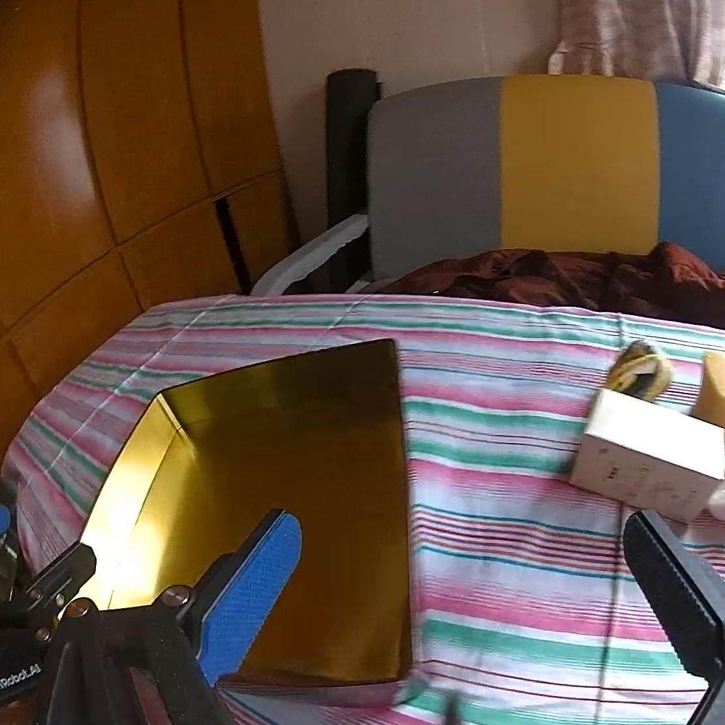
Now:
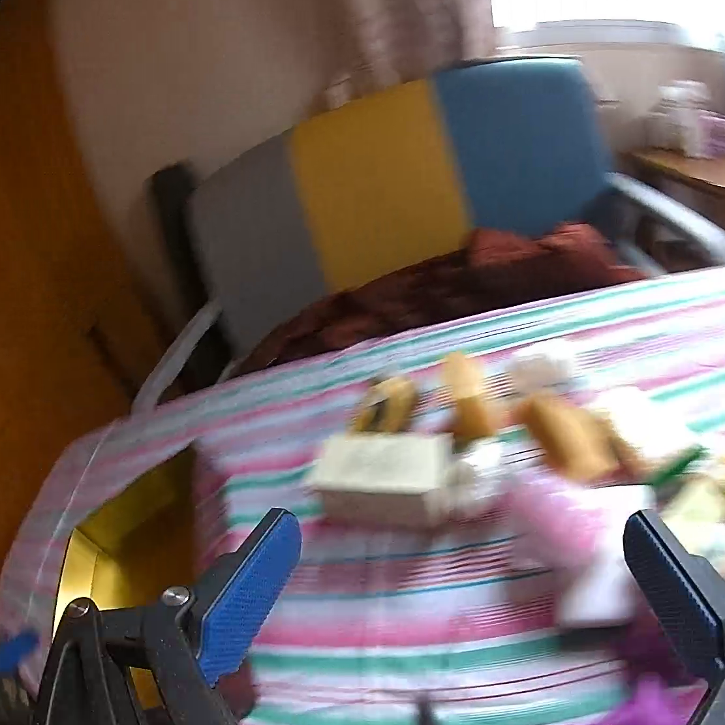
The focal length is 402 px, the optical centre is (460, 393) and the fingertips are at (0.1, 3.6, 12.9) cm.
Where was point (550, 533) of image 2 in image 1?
out of view
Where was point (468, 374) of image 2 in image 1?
out of view
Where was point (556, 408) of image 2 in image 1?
out of view
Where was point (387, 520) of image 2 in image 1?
[635, 497]
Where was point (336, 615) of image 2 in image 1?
[567, 593]
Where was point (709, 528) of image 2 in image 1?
out of view
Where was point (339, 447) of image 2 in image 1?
[618, 403]
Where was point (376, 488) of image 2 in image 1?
[669, 459]
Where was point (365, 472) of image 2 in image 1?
[653, 438]
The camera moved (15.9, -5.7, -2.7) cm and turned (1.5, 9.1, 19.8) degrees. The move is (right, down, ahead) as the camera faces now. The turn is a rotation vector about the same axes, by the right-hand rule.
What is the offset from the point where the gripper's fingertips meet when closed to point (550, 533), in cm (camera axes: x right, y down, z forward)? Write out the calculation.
In image 1: out of view, so can't triangulate
Estimated depth ≈ 23.0 cm
Right of the camera ≈ 5.5 cm
Down from the camera ≈ 8.5 cm
From the fingertips = (right, down, depth) - fingertips = (5.5, 8.5, 23.0) - (0.1, 3.6, 12.9) = (5.4, 4.9, 10.1) cm
Would closing now pinch that exact spot? no
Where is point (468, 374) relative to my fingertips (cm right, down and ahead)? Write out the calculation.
In image 1: out of view, so can't triangulate
Estimated depth ≈ 33.7 cm
Right of the camera = (x - centre x) · depth / focal length = (468 - 460) · 33.7 / 402 = 0.7 cm
Down from the camera = (y - centre y) · depth / focal length = (374 - 393) · 33.7 / 402 = -1.6 cm
From the fingertips = (right, down, depth) - fingertips = (0.7, -1.6, 33.7) - (0.1, 3.6, 12.9) = (0.6, -5.2, 20.8) cm
Would closing now pinch that exact spot? no
